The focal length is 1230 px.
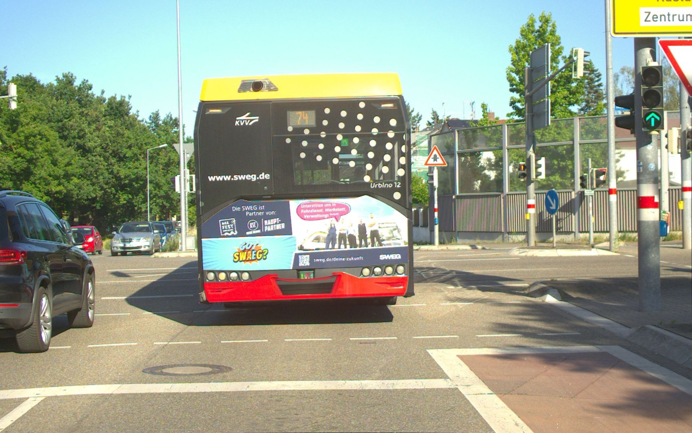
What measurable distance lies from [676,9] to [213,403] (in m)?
8.94

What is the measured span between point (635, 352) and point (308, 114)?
4.48 meters

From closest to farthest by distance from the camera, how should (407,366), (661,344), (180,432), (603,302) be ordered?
1. (180,432)
2. (407,366)
3. (661,344)
4. (603,302)

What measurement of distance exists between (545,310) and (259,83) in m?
5.28

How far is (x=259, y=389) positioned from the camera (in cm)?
981

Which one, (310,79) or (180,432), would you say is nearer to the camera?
(180,432)

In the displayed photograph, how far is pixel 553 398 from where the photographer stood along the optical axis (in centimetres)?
952

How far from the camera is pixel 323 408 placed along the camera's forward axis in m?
9.05

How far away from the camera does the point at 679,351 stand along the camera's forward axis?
39.2 feet

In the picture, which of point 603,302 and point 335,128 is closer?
point 335,128

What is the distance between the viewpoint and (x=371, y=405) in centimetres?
923

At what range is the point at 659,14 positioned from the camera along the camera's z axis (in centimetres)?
1547

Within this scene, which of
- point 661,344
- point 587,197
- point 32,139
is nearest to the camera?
point 661,344

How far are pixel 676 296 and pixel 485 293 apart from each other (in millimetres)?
2979

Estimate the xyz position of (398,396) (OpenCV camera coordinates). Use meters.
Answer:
(0.43, 1.44, 9.72)

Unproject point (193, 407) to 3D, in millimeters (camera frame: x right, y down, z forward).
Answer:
(-1116, 1440, 9157)

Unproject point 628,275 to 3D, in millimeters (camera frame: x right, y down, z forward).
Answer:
(5180, 1152, 22462)

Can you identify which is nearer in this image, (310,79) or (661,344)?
(661,344)

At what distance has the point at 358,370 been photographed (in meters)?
11.1

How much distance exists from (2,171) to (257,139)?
5833 centimetres

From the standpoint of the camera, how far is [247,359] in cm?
1195

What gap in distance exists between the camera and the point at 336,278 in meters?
14.1

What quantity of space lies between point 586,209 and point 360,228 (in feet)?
132
